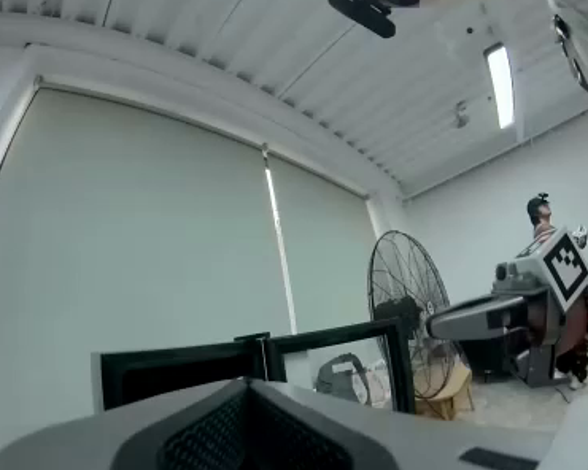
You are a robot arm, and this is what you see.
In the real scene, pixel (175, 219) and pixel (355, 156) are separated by 7.2 feet, point to point.
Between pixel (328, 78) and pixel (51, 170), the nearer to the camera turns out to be pixel (51, 170).
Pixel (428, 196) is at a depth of 11.6 feet.
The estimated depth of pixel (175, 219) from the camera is 4.0 feet.
